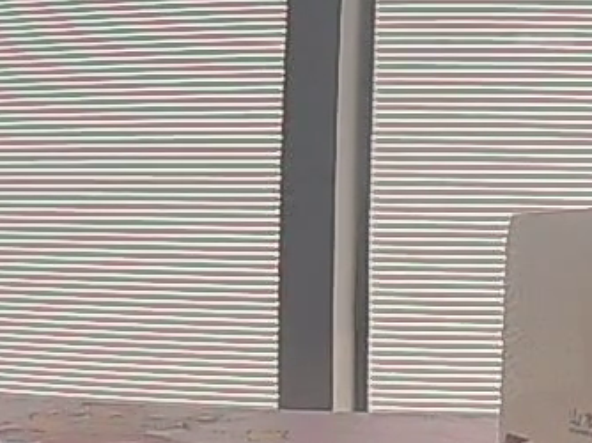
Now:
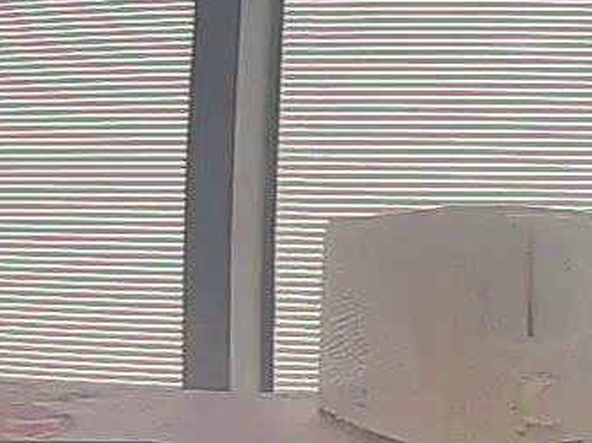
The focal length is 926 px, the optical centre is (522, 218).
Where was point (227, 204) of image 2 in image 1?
[326, 208]
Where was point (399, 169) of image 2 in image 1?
[510, 167]
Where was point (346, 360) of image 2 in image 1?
[549, 383]
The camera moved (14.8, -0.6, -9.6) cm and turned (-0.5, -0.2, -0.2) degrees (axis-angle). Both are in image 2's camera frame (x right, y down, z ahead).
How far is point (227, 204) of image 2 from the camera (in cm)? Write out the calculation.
Same point in image 1: (326, 208)
Lens distortion: too large to triangulate
Estimated depth ≈ 112.8 cm
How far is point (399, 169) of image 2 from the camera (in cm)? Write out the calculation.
Same point in image 1: (510, 167)
Lens distortion: small
With the camera's turn undone = (510, 167) rotated by (0.5, 0.2, 0.2) degrees = (513, 159)
Shift in x = 513 - 399 = 114 px
Pixels from centre = 513 - 522 = -9 px
Depth = (focal length · move right - pixels from centre · move ahead) / shift = (926 · 14.8 - (-9) · (-9.6)) / 114 = (13704.8 - 86.4) / 114 = 13618.4 / 114 = 119.5 cm
